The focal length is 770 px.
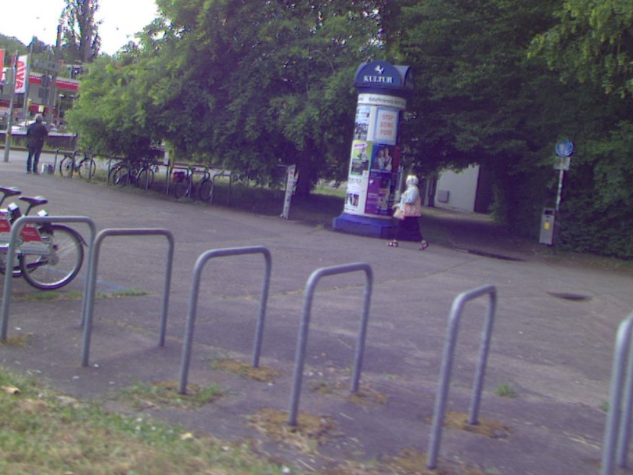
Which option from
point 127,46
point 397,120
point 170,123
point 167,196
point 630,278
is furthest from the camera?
point 127,46

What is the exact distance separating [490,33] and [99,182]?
1294 cm

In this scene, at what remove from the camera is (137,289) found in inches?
315

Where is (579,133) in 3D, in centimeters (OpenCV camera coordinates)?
(654, -255, 1990)

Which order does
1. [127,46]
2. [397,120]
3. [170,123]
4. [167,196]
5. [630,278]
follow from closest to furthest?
[630,278]
[397,120]
[170,123]
[167,196]
[127,46]

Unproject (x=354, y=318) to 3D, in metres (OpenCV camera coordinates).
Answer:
(0.36, 0.77, 7.83)

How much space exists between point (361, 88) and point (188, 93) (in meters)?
5.00

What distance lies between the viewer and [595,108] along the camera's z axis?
20153 mm

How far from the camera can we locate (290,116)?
67.2 feet

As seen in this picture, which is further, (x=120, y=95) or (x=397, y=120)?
(x=120, y=95)

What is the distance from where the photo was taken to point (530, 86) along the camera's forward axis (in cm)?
2073

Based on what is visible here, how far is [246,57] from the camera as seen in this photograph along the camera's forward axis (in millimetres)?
21585

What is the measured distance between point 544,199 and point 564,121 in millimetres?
2403

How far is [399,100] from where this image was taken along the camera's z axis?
61.5 ft

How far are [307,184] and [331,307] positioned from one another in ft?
58.6

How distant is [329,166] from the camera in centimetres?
3288

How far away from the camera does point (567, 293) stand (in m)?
12.7

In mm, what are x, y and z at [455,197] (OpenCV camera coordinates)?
(7136, -2075, 40873)

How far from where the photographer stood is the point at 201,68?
21.2 metres

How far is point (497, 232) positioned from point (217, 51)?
11.2 m

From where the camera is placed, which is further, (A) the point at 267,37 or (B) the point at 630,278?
(A) the point at 267,37

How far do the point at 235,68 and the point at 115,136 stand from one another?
389 centimetres
